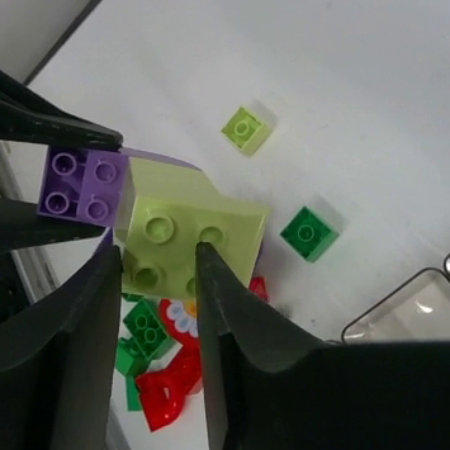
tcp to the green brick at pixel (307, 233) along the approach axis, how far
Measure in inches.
~5.9 inches
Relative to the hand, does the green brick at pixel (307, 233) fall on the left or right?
right
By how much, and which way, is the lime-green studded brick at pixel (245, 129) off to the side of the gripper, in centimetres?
7.0 centimetres to the right
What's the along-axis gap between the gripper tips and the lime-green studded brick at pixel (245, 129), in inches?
~10.0 inches
